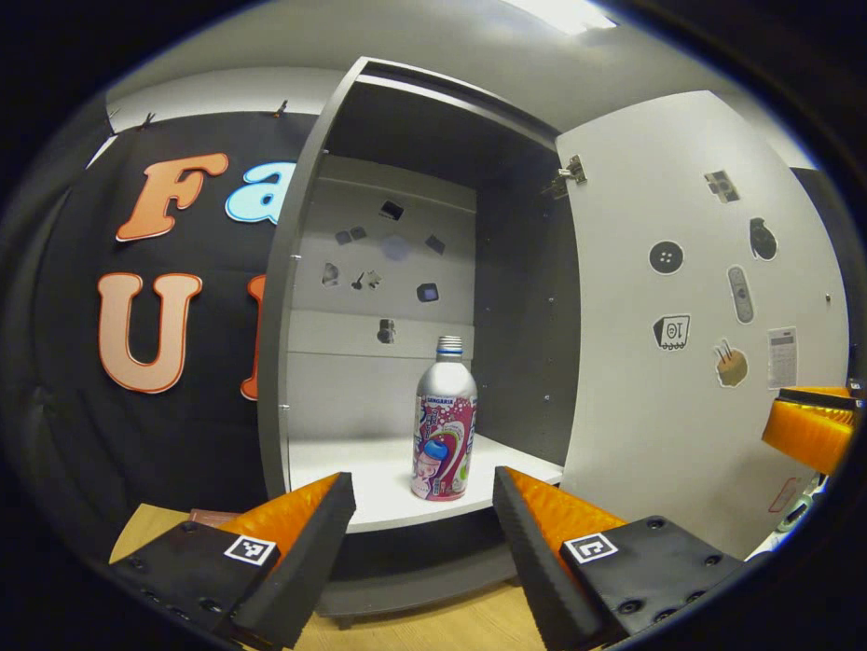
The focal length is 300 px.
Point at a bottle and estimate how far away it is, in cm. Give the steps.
Pixel: (446, 393)
Endpoints: (415, 416), (475, 420)
Size in the image = sqrt((475 - 415)**2 + (420 - 416)**2) = 60 px
True size ~ 6.0 cm
Distance from the camera = focal length * true size / size in the image = 300 * 6.0 / 60 = 30.0 cm
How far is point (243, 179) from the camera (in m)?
0.565
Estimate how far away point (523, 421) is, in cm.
44.2
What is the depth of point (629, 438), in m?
0.259
